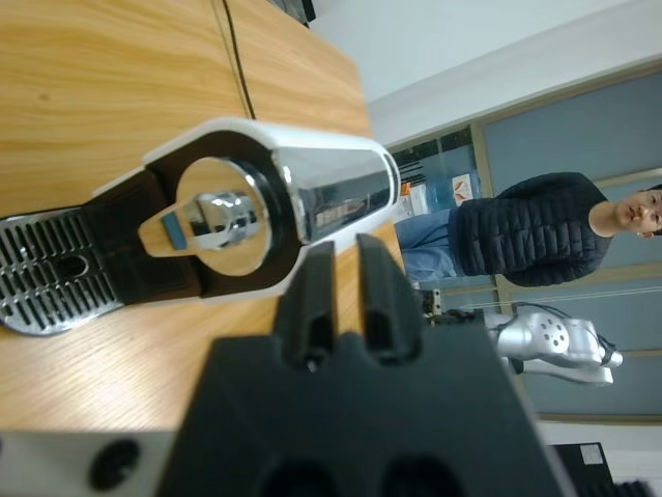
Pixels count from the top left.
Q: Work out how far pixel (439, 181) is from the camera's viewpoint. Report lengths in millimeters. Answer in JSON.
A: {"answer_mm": 2180}
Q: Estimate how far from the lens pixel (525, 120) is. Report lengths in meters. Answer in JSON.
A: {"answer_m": 1.975}
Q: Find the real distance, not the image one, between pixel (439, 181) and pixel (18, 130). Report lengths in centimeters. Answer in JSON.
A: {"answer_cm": 222.3}
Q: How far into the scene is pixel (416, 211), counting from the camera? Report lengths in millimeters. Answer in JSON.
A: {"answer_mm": 2218}
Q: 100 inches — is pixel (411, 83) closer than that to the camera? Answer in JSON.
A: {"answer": true}
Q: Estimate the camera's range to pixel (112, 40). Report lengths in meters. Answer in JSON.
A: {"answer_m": 0.306}
